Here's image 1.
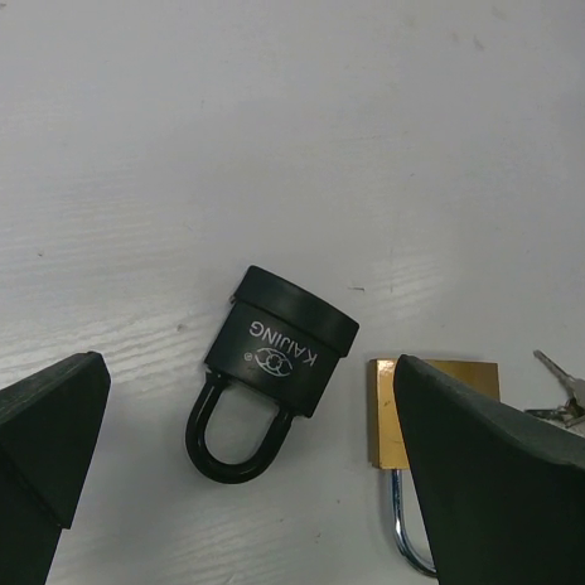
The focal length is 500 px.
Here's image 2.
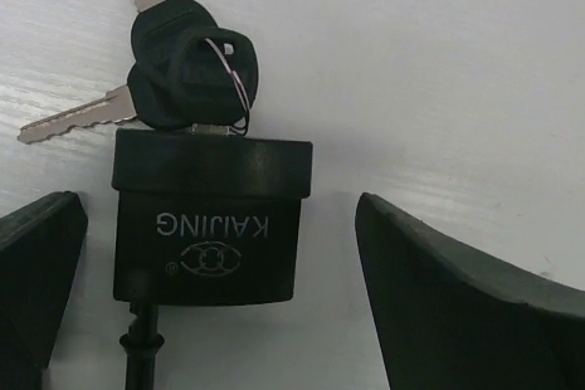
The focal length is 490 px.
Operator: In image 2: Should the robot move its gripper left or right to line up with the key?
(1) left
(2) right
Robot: 1
